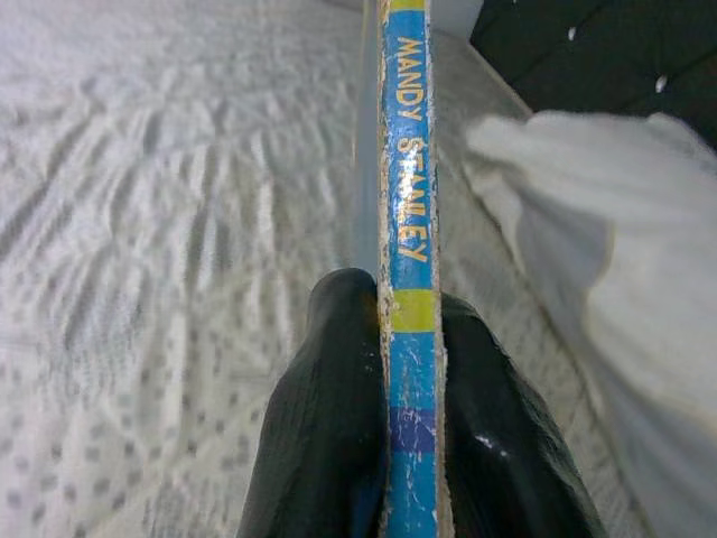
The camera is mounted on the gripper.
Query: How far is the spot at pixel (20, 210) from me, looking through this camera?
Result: 38.5cm
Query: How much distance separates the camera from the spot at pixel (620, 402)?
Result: 37.5cm
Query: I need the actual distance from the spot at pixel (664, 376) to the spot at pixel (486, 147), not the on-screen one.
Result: 34.6cm
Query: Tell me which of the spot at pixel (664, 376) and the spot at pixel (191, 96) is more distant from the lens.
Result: The spot at pixel (191, 96)
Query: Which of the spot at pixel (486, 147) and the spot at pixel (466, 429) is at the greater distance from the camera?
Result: The spot at pixel (486, 147)
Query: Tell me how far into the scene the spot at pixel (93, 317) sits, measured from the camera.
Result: 33.1cm
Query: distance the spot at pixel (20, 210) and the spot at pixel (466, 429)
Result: 45.3cm
